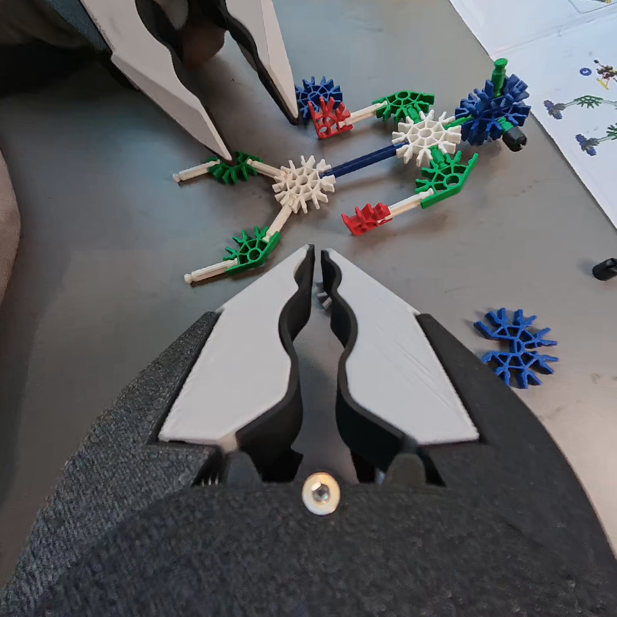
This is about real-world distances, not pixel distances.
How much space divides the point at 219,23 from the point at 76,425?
0.772 feet

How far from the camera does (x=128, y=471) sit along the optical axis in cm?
6.2

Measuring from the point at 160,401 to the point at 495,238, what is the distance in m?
0.177

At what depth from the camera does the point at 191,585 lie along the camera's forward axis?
0.046 m

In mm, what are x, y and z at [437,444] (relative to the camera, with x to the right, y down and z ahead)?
(25, 26, 65)

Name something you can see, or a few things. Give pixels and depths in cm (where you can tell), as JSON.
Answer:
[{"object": "red connector", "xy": [327, 119], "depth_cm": 19.9}, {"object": "green connector", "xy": [232, 168]}, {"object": "small grey connector", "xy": [323, 295]}]

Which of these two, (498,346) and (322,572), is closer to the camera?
(322,572)

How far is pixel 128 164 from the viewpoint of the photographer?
227mm

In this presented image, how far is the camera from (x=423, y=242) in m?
0.179

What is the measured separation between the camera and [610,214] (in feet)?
0.542

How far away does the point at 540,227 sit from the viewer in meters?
0.170

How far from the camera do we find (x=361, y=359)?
3.23 inches

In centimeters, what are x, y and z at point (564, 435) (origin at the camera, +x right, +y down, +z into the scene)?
(11.4, 5.5, 14.5)

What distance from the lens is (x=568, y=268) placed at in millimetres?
162

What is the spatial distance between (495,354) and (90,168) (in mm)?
283

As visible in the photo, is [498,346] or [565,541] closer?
[565,541]

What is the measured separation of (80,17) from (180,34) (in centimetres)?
6.8
